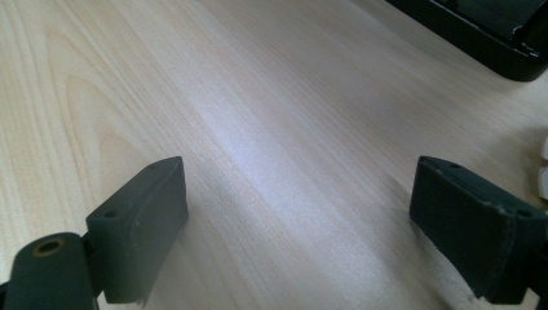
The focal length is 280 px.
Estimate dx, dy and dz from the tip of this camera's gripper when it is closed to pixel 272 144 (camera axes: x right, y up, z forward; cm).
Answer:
(-0.9, 1.1, 0.3)

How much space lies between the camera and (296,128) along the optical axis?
0.391ft

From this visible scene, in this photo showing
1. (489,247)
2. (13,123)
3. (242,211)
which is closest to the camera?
(489,247)

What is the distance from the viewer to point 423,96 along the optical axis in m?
0.126

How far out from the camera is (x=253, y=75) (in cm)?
13.4

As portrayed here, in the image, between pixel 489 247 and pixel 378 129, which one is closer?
pixel 489 247

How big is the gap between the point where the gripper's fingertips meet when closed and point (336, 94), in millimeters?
42

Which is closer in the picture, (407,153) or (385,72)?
(407,153)

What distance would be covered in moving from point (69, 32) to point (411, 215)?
190 mm

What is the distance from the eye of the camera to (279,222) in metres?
0.100

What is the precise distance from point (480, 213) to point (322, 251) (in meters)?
0.048

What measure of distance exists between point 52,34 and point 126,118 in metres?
0.079

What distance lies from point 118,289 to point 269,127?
0.079m

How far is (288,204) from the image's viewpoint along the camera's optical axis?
0.103 metres

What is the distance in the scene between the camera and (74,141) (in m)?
0.118

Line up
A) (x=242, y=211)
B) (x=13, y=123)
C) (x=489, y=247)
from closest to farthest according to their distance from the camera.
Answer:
(x=489, y=247) → (x=242, y=211) → (x=13, y=123)

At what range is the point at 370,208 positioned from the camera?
102 millimetres

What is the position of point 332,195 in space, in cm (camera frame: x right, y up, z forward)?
(2.2, -1.5, 10.5)

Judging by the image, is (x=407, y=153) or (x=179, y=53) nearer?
(x=407, y=153)

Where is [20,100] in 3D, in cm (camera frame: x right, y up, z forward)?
(-11.7, 2.5, 12.9)

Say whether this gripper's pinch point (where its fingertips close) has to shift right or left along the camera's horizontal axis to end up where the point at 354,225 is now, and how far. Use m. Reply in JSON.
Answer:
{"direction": "right", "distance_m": 0.020}

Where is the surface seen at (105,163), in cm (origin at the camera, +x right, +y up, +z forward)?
(-6.8, -0.4, 11.2)

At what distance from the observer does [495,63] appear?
0.131 metres

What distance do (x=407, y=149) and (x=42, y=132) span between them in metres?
0.154

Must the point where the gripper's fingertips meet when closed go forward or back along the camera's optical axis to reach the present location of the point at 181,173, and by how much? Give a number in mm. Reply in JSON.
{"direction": "back", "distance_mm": 28}

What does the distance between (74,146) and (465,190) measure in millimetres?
139

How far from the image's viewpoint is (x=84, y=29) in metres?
0.153
